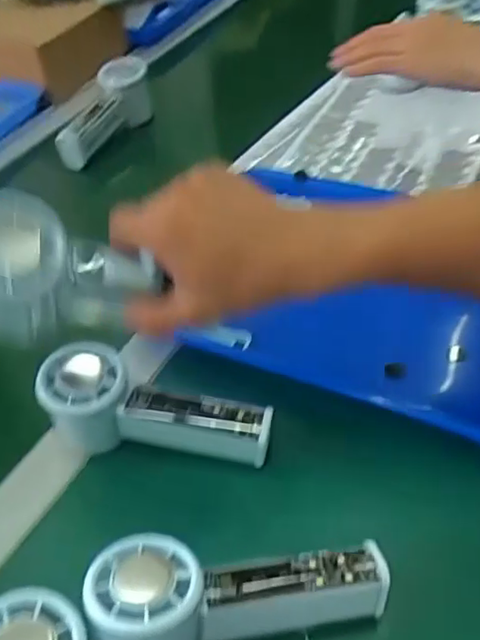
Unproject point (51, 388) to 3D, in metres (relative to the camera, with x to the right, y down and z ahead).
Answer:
(-0.119, 0.044, 0.360)

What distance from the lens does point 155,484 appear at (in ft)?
1.284

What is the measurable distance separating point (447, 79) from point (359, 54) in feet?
0.297

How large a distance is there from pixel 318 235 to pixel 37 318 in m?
0.161

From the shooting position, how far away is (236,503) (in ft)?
1.276

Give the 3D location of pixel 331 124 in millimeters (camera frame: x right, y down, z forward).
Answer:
(103, -215, 693)

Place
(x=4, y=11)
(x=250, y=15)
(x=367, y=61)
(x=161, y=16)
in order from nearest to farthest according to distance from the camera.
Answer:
1. (x=367, y=61)
2. (x=4, y=11)
3. (x=161, y=16)
4. (x=250, y=15)

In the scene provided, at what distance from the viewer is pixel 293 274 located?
31.9 cm

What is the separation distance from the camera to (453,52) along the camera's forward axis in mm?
520

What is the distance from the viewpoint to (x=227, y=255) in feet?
1.022

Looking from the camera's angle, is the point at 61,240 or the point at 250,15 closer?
the point at 61,240

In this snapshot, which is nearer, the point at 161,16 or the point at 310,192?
the point at 310,192

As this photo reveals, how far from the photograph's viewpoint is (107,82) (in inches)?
27.11

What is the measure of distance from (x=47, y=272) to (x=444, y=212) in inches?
8.37

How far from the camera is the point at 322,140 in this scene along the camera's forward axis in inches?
26.45

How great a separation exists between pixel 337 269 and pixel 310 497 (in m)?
0.161

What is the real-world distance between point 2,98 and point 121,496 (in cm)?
60.3

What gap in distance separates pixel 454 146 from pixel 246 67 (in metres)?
0.890

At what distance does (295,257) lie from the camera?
0.315 m

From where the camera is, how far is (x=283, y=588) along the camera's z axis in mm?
283

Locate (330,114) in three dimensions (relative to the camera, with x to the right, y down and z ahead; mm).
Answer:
(104, -232, 711)

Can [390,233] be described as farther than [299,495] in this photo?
No

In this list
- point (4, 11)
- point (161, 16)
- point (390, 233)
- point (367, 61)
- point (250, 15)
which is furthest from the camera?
point (250, 15)
